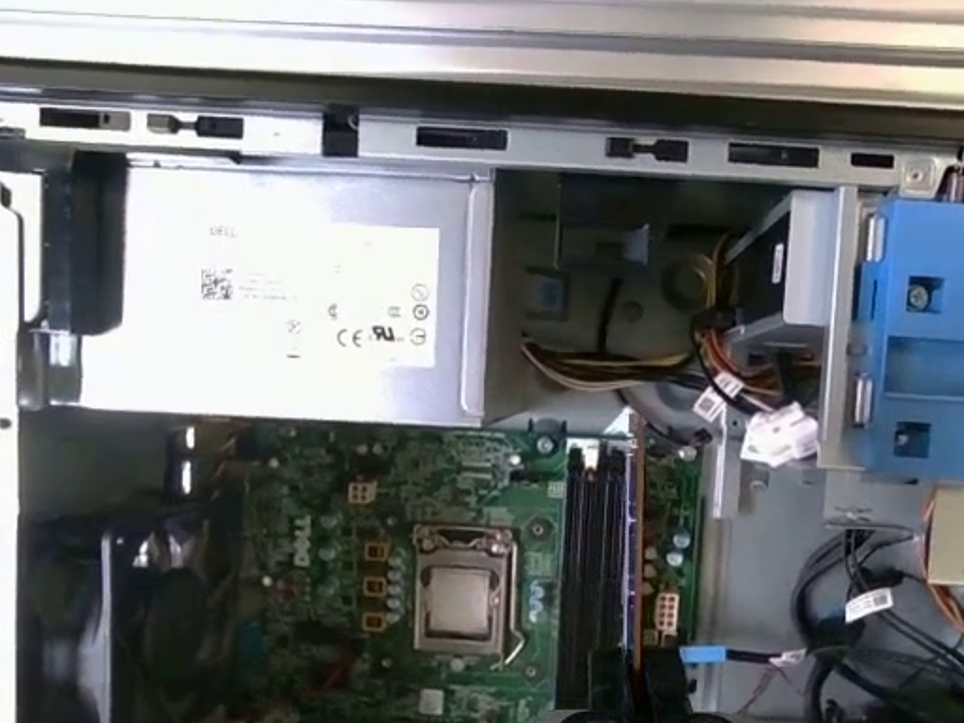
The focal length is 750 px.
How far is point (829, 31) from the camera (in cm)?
20.8
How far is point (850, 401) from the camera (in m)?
0.231
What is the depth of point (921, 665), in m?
0.386
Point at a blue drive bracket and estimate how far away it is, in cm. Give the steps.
Position in the image: (940, 289)
Edge pixels: (921, 479), (946, 203)
Size in pixels = sqrt((946 - 921)^2 + (479 - 203)^2) = 277 px
Real size: about 8.1 cm
Depth = focal length * real size / size in pixels = 750 * 8.1 / 277 = 21.9 cm
